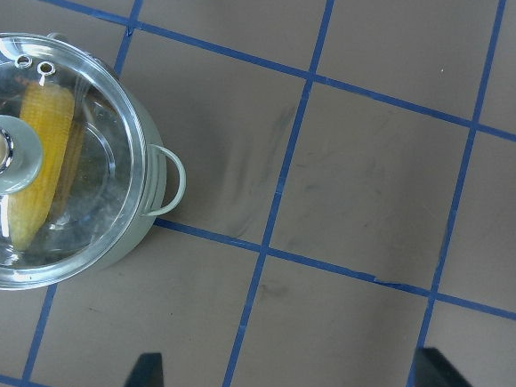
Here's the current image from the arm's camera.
depth to the lid (cm)	43
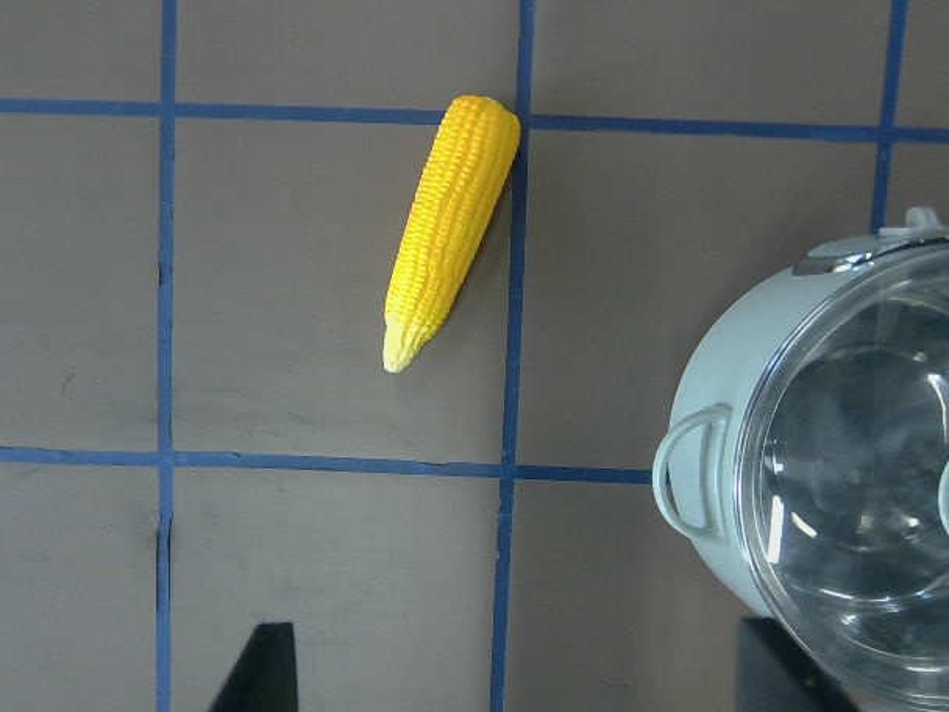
depth to the corn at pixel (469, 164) (cm)	44
